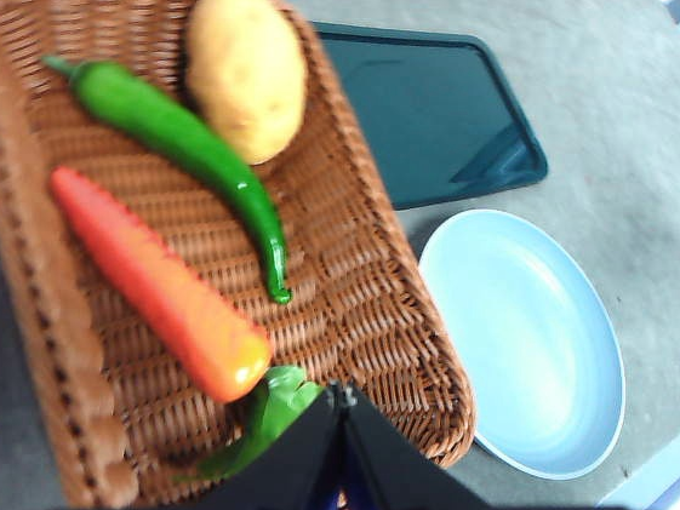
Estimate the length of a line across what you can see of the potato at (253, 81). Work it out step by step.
Physical size ≈ 6.7 cm
Endpoints: (186, 81), (306, 81)
Size in the image = 306 − 186 = 120 px
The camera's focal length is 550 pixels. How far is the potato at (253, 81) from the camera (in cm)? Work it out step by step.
Depth = focal length × physical size / size in the image = 550 × 6.7 / 120 = 30.7 cm
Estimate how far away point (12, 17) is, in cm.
26.3
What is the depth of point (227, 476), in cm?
25.0
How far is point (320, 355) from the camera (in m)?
0.316
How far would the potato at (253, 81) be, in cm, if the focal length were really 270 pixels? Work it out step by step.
Depth = focal length × physical size / size in the image = 270 × 6.7 / 120 = 15.1 cm
